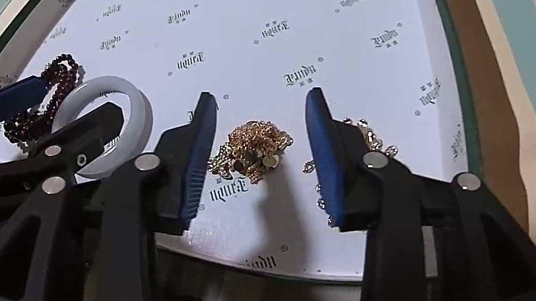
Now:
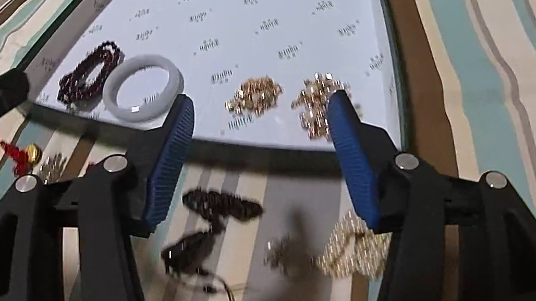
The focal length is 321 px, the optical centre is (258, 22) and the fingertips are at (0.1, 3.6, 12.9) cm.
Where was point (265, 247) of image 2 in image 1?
out of view
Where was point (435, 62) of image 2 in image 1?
[505, 87]
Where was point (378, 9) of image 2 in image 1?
[430, 6]
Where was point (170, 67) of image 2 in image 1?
[135, 96]
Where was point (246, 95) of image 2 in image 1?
[237, 151]
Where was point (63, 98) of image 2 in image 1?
[10, 135]
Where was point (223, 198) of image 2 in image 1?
out of view
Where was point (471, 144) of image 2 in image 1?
out of view
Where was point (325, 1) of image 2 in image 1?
out of view
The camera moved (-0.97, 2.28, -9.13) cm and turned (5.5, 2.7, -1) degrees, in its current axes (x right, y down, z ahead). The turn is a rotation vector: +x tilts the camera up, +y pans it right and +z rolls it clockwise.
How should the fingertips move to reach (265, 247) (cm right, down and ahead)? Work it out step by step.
Match in image 1: out of view, so can't triangulate
Depth by eye ≈ 14.8 cm
Right of the camera ≈ 0.4 cm
Down from the camera ≈ 12.6 cm
Offset = (right, down, depth) − fingertips = (0.4, 12.6, 14.8) − (0.1, 3.6, 12.9) = (0.3, 9.0, 1.9) cm
Would closing now pinch that exact spot? no
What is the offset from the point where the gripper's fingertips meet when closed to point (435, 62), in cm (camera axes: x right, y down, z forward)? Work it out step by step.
Match in image 1: (505, 87)
Lens distortion: too large to triangulate
Depth by eye ≈ 23.4 cm
Right of the camera ≈ 14.6 cm
Down from the camera ≈ 3.2 cm
Offset = (right, down, depth) − fingertips = (14.6, 3.2, 23.4) − (0.1, 3.6, 12.9) = (14.5, -0.4, 10.5) cm
Would closing now pinch that exact spot? no
